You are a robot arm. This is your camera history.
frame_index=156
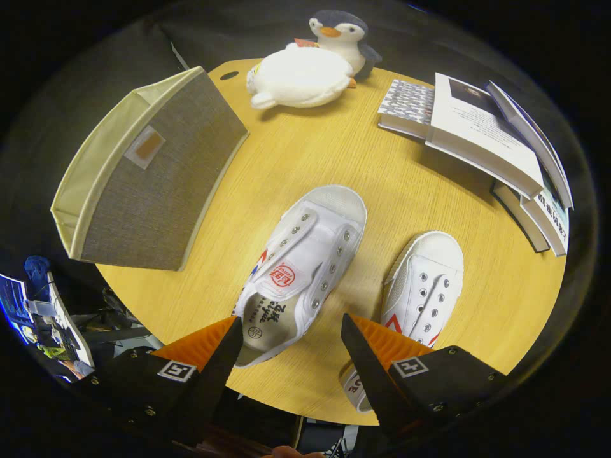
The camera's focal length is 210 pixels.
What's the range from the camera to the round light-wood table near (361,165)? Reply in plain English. 262 millimeters or so.
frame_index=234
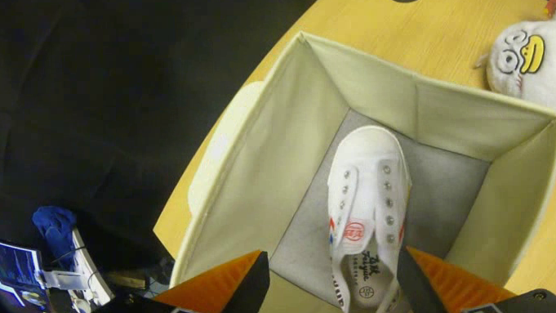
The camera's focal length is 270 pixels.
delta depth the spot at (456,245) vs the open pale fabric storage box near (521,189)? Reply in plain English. Looks like 96 millimeters.
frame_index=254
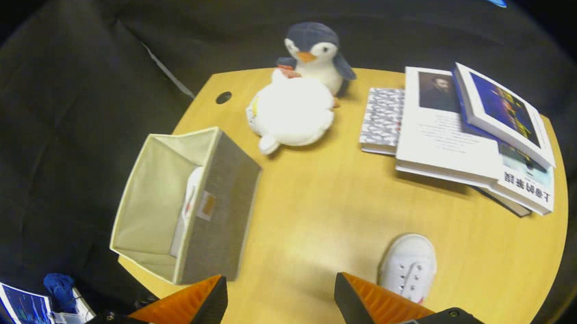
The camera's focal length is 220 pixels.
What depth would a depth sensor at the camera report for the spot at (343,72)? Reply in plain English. 396 millimeters or so.
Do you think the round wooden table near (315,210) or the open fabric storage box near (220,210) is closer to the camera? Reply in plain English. the open fabric storage box
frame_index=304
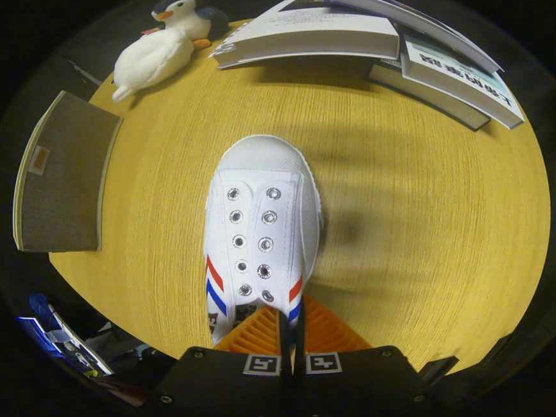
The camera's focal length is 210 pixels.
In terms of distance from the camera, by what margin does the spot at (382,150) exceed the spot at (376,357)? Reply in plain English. The spot at (382,150) sits 139 millimeters further back.
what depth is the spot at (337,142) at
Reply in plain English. About 204 millimeters.
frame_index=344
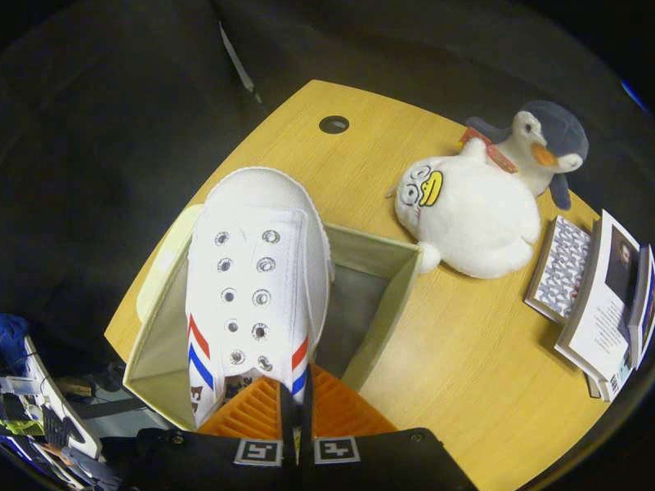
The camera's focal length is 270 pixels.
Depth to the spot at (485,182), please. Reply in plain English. I'd say 258 millimeters.
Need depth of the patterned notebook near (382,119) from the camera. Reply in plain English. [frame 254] 386 millimeters from the camera.
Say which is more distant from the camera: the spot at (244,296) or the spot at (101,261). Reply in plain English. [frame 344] I think the spot at (101,261).
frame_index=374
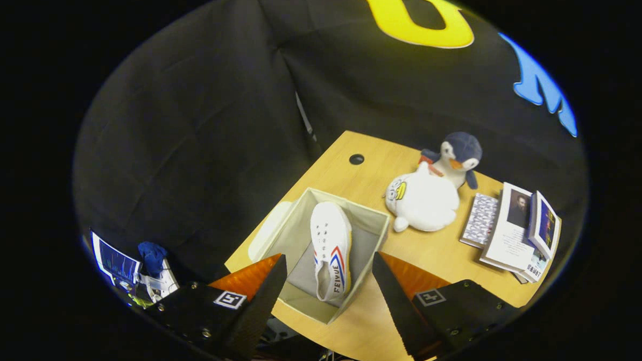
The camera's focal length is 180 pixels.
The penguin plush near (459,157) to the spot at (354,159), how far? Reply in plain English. About 386 millimeters, straight-line.
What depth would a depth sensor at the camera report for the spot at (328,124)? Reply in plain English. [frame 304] The depth is 207 millimeters.
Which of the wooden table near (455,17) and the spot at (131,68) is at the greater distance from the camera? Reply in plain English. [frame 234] The spot at (131,68) lies farther out.
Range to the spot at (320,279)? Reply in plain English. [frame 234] Close to 274 millimeters.
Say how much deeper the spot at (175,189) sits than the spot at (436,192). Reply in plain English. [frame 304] Roughly 63 millimeters.
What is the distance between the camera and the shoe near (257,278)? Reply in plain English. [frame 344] I'd estimate 120 millimeters.
